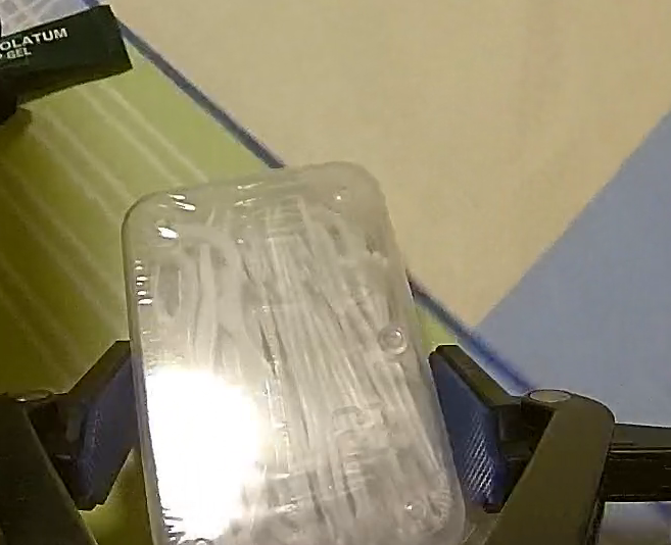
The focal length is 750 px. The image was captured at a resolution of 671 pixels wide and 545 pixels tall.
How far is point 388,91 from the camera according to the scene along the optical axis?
0.662 feet

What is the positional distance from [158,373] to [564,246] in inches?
4.22

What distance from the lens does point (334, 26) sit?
0.690ft

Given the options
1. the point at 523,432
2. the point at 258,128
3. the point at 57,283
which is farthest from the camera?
the point at 258,128

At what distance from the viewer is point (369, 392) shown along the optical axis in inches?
4.92

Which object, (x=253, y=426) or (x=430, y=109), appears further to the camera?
(x=430, y=109)

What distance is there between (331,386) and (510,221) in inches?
3.23

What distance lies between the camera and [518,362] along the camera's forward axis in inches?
6.84

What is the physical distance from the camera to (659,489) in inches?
3.62

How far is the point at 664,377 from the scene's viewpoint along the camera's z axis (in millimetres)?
173

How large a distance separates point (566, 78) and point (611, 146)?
0.080 ft

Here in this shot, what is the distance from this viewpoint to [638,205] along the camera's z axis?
0.625 ft

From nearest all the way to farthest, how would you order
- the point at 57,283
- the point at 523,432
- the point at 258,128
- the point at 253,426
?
the point at 523,432, the point at 253,426, the point at 57,283, the point at 258,128

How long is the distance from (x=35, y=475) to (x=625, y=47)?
7.90 inches

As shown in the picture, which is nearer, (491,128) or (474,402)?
(474,402)

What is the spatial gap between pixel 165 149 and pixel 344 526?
0.375 ft

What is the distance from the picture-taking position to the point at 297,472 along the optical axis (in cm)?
11.8

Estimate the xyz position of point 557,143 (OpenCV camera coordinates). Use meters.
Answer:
(0.060, -0.033, 0.197)

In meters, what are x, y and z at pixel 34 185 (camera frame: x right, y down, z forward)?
(-0.078, -0.021, 0.186)

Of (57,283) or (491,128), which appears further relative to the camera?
(491,128)

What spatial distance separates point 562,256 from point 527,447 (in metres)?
0.095

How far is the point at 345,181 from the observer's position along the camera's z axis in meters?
0.146

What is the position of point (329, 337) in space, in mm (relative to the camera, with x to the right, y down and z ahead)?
(-1, 11, 130)
